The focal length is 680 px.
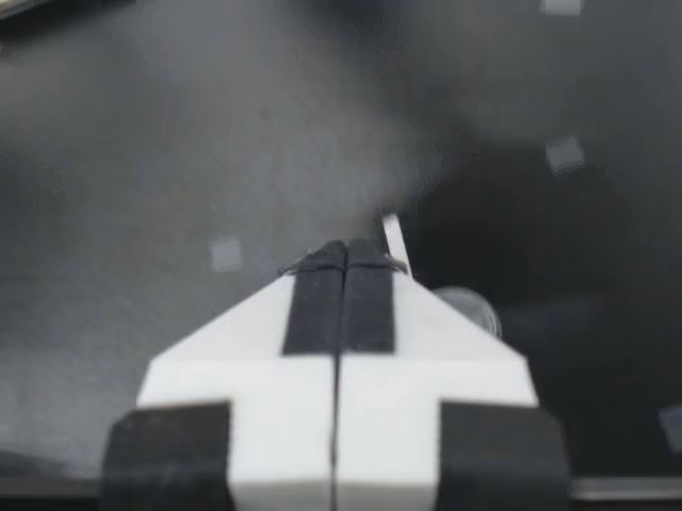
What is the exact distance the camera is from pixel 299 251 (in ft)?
1.367

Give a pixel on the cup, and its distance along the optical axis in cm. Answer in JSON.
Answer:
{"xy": [471, 309], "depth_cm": 34.8}

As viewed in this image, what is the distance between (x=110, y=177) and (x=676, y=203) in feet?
1.229

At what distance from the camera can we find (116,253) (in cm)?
45.9

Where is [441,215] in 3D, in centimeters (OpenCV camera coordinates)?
(6.1, -2.9, 40.0)

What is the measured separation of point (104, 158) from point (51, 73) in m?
0.139

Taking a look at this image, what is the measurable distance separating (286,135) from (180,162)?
0.263 ft

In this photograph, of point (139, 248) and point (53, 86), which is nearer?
point (139, 248)

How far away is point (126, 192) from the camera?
1.593ft

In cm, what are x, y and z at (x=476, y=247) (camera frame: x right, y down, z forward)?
(7.8, -1.0, 38.2)

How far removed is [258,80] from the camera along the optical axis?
19.94 inches

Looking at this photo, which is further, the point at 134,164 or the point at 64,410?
the point at 134,164

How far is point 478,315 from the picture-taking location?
0.344 metres

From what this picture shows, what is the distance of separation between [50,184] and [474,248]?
1.069 feet

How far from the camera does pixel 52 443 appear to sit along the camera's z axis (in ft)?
1.296

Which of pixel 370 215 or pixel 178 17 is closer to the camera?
pixel 370 215

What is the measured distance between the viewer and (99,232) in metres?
0.473

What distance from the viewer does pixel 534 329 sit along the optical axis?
0.348 meters
